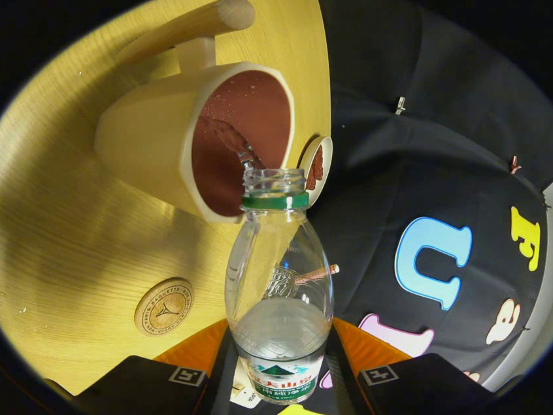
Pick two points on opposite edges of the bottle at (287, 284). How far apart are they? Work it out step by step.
True size ≈ 5.1 cm
Edge pixels: (225, 286), (331, 283)
Apparent size = √((331 - 225)² + (286 - 283)²) = 106 px
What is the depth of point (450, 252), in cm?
57.4
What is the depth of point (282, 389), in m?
0.10
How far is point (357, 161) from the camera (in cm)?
77.5
